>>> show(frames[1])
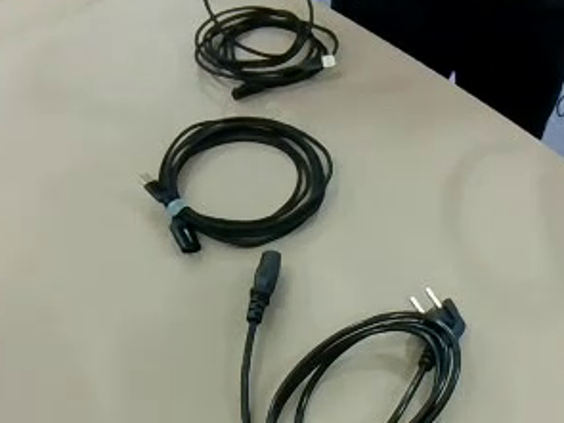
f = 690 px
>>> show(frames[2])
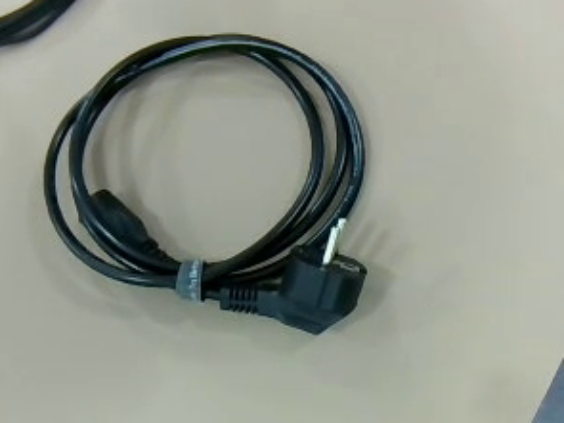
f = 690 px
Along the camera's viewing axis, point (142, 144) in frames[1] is 67 centimetres out.
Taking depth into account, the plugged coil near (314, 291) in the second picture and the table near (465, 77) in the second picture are 15 centimetres apart.
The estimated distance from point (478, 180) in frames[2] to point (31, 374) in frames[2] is 26 centimetres.
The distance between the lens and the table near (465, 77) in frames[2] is 36 centimetres.
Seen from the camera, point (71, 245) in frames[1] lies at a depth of 59 centimetres.
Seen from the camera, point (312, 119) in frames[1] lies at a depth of 69 centimetres.
